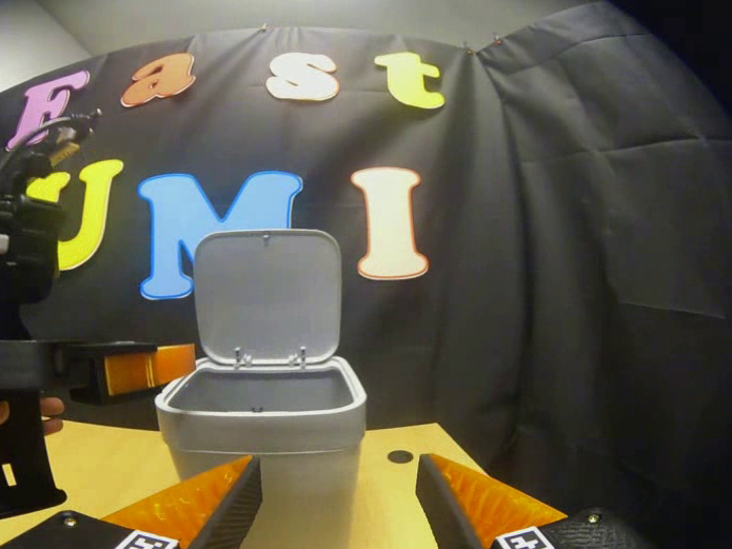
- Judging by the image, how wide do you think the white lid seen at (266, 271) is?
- Around 19.5 cm, I'd say.
